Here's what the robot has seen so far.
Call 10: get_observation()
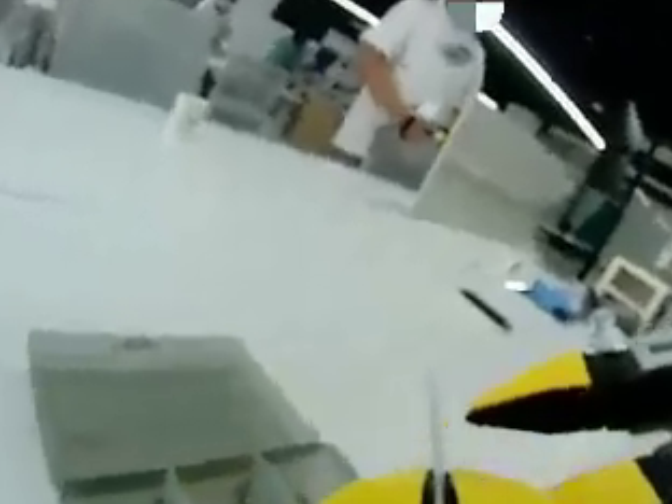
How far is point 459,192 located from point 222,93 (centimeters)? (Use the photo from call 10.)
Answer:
208.1
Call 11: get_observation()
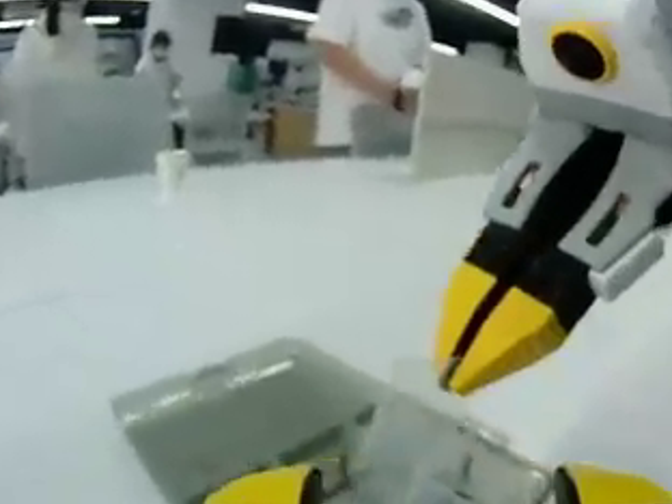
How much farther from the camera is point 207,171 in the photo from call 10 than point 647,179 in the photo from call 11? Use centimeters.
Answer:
62.5
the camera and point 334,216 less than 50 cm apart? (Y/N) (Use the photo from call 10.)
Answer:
N
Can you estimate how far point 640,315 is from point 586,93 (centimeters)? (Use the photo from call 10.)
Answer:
462.0
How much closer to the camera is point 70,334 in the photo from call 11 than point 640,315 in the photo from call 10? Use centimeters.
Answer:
65.7
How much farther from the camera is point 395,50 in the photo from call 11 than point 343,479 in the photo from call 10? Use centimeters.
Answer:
132.7
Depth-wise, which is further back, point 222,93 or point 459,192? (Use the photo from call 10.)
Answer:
point 222,93
